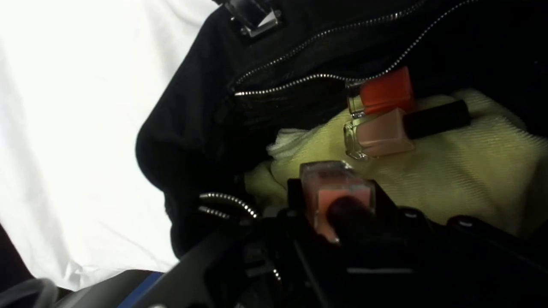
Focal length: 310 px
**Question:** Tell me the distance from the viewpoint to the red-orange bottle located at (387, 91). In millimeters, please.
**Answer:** 203 mm

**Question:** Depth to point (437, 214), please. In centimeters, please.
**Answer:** 20.7 cm

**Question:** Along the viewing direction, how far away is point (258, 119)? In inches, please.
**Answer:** 8.6 in

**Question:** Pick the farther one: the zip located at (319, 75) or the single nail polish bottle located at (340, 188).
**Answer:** The zip

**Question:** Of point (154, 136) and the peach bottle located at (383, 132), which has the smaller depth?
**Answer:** Point (154, 136)

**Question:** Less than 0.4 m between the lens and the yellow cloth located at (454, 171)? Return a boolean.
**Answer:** True

